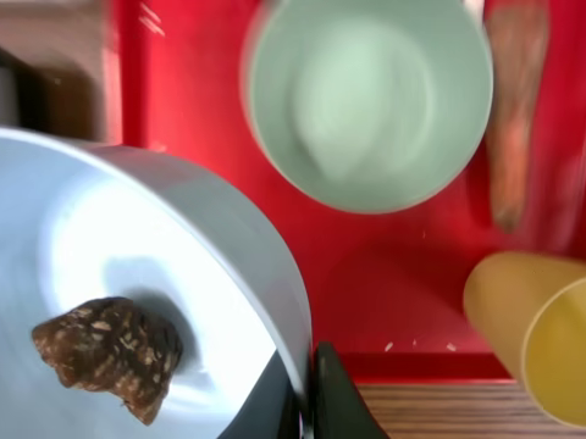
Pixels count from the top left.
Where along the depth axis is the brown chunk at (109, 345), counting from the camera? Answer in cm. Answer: 11.9cm.
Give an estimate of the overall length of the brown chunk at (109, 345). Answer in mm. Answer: Estimated 40mm.
